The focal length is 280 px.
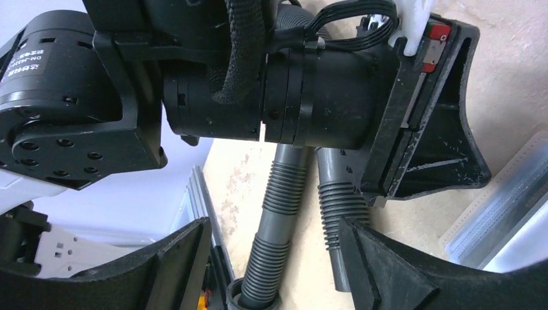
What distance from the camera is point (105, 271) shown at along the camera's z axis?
0.235 ft

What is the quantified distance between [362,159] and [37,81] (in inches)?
6.06

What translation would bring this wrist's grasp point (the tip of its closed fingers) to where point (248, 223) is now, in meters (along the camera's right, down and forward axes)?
(-0.050, 0.076, 0.339)

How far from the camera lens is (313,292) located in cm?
32.5

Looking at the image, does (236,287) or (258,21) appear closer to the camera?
(258,21)

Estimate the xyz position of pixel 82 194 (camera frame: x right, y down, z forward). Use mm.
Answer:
(-491, 91, 694)

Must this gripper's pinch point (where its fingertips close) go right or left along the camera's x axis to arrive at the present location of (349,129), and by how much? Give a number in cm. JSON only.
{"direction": "right", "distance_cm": 3.9}

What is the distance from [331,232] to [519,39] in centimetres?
20.4

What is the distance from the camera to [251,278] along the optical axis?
357 mm

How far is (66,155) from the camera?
12.4cm

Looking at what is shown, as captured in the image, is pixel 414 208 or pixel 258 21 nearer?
pixel 258 21

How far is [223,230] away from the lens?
56.9cm

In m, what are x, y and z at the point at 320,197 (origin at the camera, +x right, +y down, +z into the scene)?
(0.041, 0.039, 0.276)

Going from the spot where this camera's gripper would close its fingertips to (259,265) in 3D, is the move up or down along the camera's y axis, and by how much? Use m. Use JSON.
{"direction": "down", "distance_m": 0.099}

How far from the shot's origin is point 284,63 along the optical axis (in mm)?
132

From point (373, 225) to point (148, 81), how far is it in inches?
9.17

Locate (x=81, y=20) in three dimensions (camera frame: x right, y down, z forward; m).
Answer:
(-0.098, -0.069, 0.138)

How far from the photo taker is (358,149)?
157mm

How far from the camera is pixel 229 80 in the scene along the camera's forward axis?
118 mm

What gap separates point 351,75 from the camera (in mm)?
135

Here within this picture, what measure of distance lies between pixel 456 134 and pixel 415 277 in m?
0.113

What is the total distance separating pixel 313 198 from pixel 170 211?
619 millimetres

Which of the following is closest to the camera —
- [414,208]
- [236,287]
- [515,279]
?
[515,279]

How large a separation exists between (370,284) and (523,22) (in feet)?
0.713

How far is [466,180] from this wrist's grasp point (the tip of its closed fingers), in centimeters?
12.0

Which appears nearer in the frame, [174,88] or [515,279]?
[515,279]

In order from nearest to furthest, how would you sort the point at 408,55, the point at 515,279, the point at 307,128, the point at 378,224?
the point at 515,279, the point at 408,55, the point at 307,128, the point at 378,224
